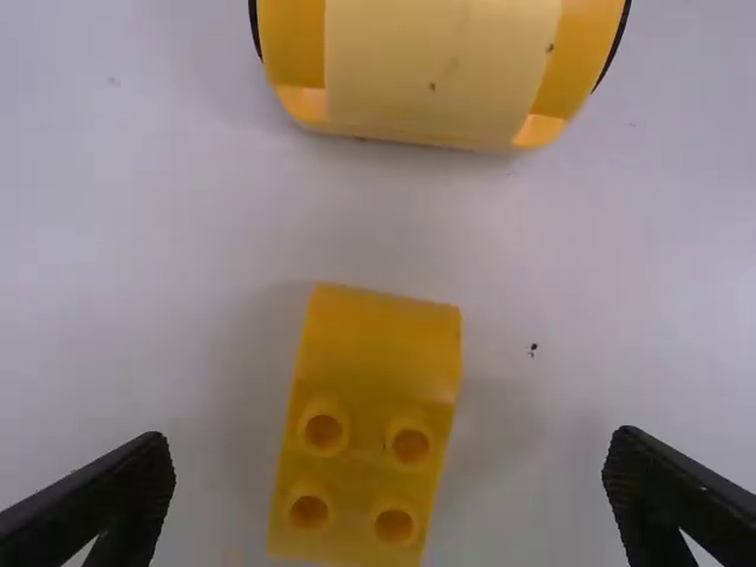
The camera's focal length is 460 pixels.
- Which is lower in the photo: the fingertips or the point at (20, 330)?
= the fingertips
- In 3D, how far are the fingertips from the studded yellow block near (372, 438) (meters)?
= 0.012
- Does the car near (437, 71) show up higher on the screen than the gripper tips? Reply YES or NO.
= YES
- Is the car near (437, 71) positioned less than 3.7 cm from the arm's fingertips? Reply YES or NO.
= NO
